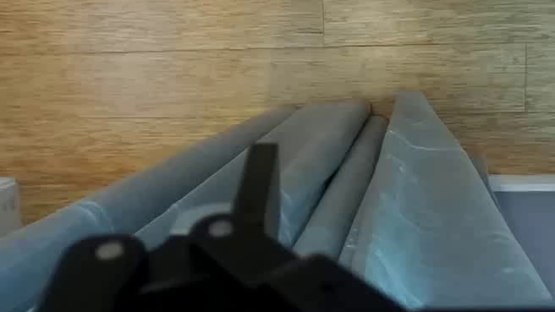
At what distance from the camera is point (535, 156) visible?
133.4cm

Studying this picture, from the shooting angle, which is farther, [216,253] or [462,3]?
[462,3]

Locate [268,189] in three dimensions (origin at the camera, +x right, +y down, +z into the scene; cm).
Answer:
(-0.2, 0.7, 13.8)

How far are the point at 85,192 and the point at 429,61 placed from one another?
85.4cm

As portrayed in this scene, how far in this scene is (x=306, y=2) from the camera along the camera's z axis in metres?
1.352

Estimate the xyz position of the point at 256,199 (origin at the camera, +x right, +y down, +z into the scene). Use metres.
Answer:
(-0.004, 0.009, 0.134)

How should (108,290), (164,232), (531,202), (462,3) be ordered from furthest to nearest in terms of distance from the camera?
(462,3), (531,202), (164,232), (108,290)

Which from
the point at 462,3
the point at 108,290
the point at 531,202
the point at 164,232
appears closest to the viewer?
the point at 108,290

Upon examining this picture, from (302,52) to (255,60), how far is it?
109 mm

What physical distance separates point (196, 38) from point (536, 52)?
0.755 meters

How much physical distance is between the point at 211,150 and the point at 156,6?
748 mm

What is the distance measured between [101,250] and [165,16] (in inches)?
53.47

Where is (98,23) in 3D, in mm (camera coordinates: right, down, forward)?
(-408, -306, 1440)

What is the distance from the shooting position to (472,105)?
133.7 cm

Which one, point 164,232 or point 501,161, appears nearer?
point 164,232

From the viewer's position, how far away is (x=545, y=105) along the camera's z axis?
1313mm

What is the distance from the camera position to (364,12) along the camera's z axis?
52.66 inches

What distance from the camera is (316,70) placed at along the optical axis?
1.374 meters

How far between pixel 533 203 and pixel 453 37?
0.407 m

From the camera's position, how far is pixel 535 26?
1289mm

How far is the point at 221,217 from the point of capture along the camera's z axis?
12.4 cm

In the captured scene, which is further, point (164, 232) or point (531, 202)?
point (531, 202)

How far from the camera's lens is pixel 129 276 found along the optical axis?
0.354 ft
